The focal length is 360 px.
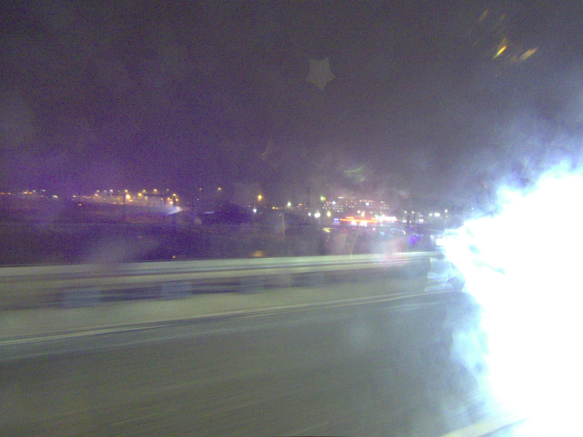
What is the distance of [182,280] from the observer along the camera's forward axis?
6.91 meters

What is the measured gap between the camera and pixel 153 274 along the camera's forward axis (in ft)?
18.7

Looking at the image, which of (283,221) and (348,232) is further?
(348,232)

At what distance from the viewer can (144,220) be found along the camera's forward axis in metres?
8.43

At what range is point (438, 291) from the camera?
7384 millimetres

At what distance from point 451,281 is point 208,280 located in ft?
17.8

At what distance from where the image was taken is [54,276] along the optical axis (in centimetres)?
517

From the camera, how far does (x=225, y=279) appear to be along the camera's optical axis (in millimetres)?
7275

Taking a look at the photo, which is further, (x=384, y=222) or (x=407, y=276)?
(x=384, y=222)

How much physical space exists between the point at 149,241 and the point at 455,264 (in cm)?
814

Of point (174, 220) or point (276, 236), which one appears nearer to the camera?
point (174, 220)

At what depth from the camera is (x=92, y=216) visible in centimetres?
807

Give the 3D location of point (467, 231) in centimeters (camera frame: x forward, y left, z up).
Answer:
(1385, -700, -49)

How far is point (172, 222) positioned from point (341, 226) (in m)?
4.86

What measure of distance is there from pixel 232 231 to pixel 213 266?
10.2 ft

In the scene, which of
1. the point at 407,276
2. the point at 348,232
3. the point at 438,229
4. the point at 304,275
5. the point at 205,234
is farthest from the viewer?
the point at 438,229

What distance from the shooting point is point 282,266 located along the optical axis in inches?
261

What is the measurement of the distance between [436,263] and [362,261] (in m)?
2.72

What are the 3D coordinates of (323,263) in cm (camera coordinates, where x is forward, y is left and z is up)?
(700, -63, -85)

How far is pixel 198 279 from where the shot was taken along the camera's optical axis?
23.4 feet

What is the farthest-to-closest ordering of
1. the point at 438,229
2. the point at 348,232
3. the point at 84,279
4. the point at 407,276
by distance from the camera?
the point at 438,229, the point at 348,232, the point at 407,276, the point at 84,279

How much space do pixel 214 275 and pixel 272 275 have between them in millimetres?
2078

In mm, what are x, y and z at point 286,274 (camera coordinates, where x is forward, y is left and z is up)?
(7956, 101, -1186)
